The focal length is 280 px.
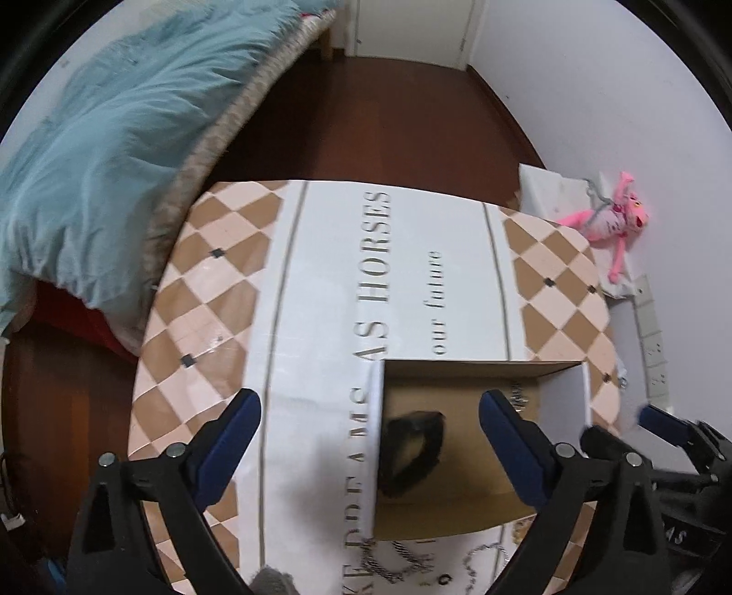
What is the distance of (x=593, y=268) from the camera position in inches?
12.11

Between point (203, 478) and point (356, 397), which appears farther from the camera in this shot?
point (356, 397)

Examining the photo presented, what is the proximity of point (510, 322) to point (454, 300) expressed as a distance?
0.066 m

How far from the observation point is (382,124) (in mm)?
1072

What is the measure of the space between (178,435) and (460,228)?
0.371 metres

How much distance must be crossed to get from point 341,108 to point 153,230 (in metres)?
1.213

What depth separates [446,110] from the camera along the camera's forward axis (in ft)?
3.900

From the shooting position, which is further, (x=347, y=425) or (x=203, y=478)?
(x=347, y=425)

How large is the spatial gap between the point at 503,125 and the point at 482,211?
143.9 cm

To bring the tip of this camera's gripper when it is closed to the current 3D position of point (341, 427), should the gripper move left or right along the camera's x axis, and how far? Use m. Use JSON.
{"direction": "left", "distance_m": 0.022}

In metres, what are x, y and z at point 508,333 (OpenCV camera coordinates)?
(0.144, 0.023, 0.262)

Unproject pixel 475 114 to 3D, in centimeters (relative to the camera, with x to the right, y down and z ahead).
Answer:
(60.6, -111.4, 121.5)

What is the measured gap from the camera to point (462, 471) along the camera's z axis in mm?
210

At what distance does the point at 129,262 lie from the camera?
229 mm

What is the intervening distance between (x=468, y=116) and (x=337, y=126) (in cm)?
74.1

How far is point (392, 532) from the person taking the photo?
0.461ft

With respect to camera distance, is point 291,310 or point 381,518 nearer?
point 381,518

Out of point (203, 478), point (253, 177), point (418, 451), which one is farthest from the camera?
point (253, 177)

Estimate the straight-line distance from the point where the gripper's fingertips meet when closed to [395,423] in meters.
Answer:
0.090

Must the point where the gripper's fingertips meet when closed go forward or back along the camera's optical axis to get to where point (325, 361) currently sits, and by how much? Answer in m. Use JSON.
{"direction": "forward", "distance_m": 0.110}

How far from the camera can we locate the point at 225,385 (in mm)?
223

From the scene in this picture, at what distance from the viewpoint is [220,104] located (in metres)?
0.352

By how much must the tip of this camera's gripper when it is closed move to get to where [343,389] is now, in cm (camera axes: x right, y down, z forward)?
(-2.1, 3.2, 10.2)

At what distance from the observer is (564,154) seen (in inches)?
31.64

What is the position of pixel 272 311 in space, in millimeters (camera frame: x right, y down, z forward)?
(-90, 0, 252)

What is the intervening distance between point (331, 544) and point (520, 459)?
0.203 m

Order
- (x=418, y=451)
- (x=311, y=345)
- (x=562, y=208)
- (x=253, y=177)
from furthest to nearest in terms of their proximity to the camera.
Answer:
1. (x=253, y=177)
2. (x=562, y=208)
3. (x=311, y=345)
4. (x=418, y=451)
